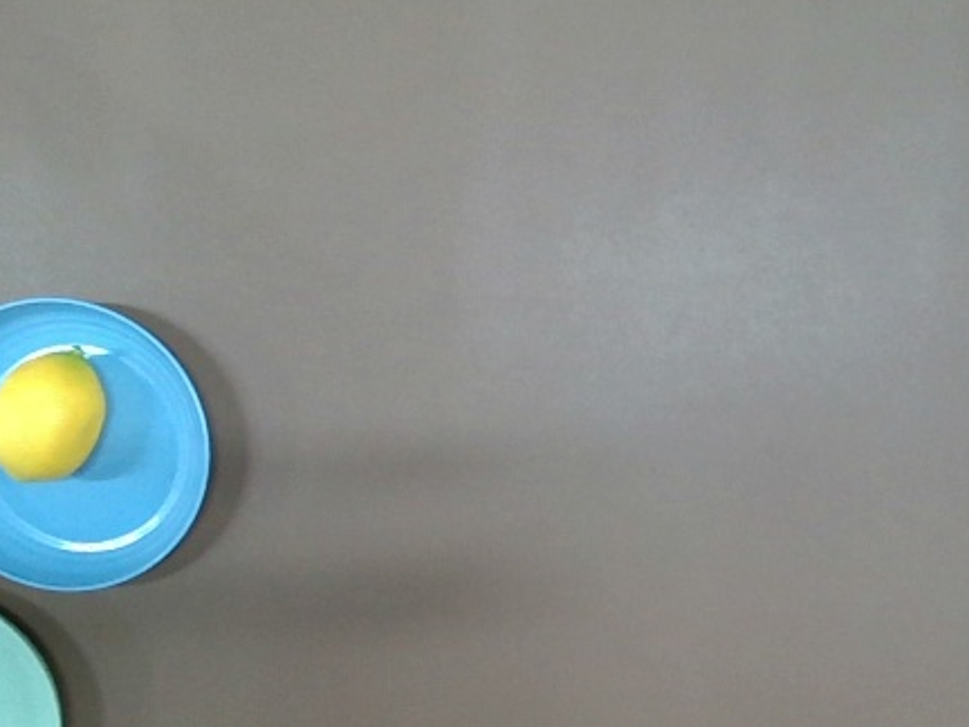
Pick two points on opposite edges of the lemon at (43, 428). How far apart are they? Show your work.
Real size ≈ 8.0 cm
Edge pixels: (43, 355), (43, 479)
Size in the image = 479 - 355 = 124 px
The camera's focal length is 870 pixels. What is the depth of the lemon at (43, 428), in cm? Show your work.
Depth = focal length * real size / size in the image = 870 * 8.0 / 124 = 56.1 cm
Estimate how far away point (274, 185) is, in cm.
58.9
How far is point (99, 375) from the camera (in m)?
0.60
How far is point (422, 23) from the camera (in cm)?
57.5
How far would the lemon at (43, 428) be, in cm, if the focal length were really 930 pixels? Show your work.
Depth = focal length * real size / size in the image = 930 * 8.0 / 124 = 60.0 cm
